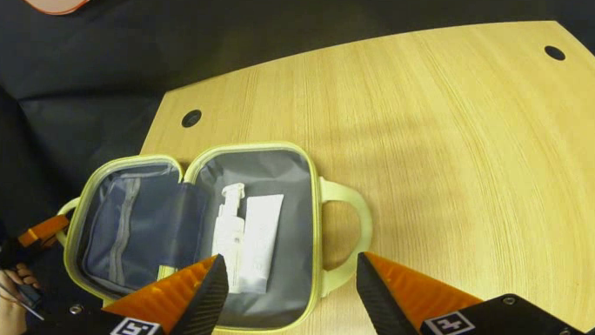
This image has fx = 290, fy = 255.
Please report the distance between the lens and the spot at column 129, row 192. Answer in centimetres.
approx. 47.6 cm

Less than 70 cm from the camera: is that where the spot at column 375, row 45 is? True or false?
true

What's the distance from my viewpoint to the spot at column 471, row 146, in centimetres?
approx. 38.8 cm

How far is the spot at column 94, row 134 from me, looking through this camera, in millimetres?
approx. 667 mm

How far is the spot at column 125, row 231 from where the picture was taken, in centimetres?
approx. 42.7 cm

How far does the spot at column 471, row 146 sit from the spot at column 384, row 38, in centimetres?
approx. 35.2 cm

